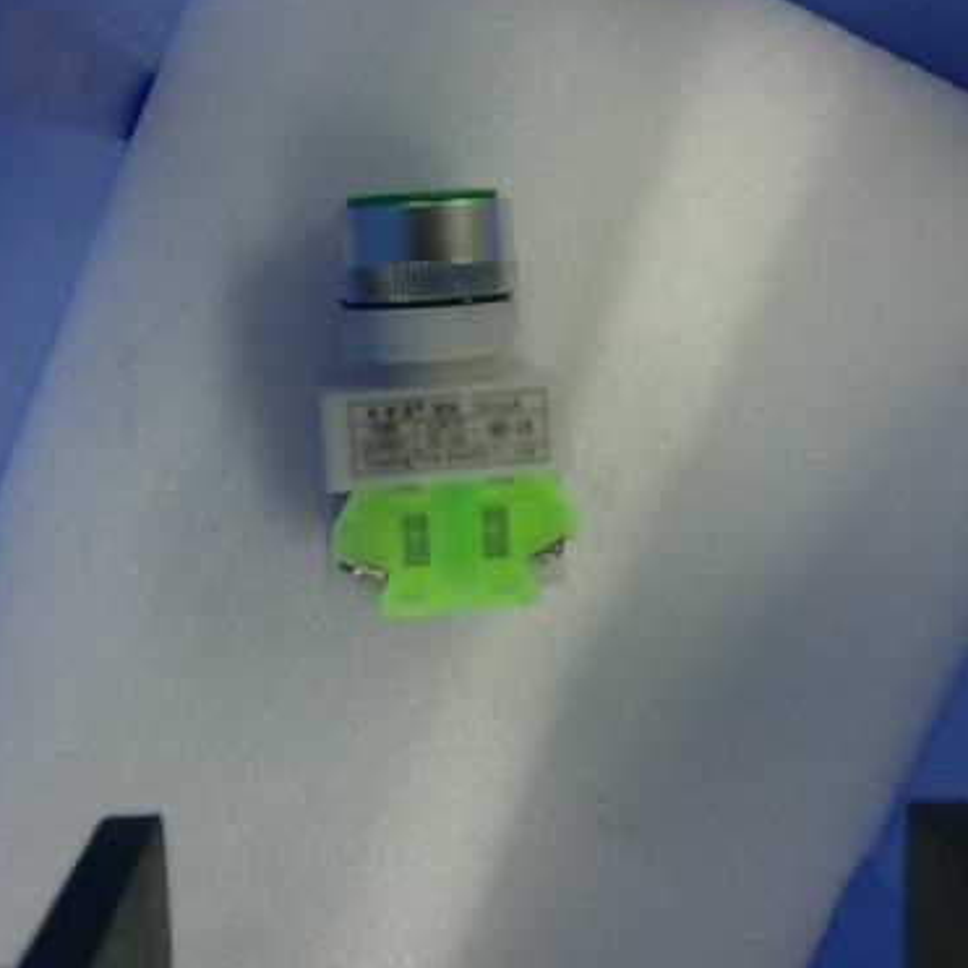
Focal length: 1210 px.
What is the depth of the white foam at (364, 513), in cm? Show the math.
Physical size ≈ 19.4 cm
Opposite edges: (46, 384), (916, 738)
Size in the image = √((916 - 46)² + (738 - 384)²) = 939 px
Depth = focal length · physical size / size in the image = 1210 · 19.4 / 939 = 25.0 cm
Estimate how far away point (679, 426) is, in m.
0.240
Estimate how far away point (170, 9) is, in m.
0.202
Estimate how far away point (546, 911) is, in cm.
25.6
